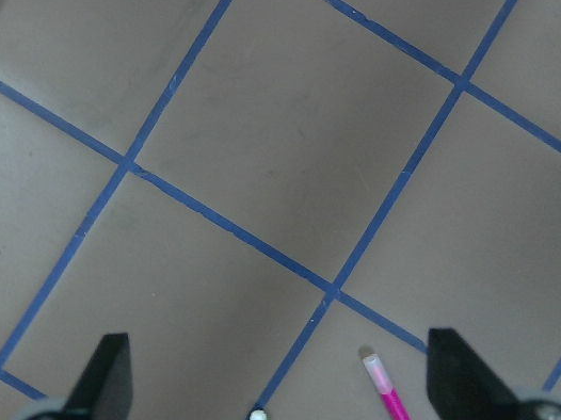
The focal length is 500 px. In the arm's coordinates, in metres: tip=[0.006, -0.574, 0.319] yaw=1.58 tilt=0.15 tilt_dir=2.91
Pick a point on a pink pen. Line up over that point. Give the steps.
Pink pen: at (372, 364)
Going straight down, the gripper lands at: (241, 234)
Offset right in the image ≈ 0.124 m
Offset up in the image ≈ -0.128 m
Image right, in the arm's axes = (cos(yaw), sin(yaw)) = (cos(1.58), sin(1.58)) = (-0.009, 1.000)
Image up, in the arm's axes = (-sin(yaw), cos(yaw)) = (-1.000, -0.009)
Move = offset right × image right + offset up × image up = 0.124 × (-0.009, 1.000) + (-0.128) × (-1.000, -0.009) = (0.127, 0.125) m
Goal = tip + move = (0.006, -0.574) + (0.127, 0.125) = (0.133, -0.449) m
Length of the move = √(0.127² + 0.125²) = 0.178 m
Lined up to begin with (within 0.02 m)? 0.178 ≥ 0.02, so no
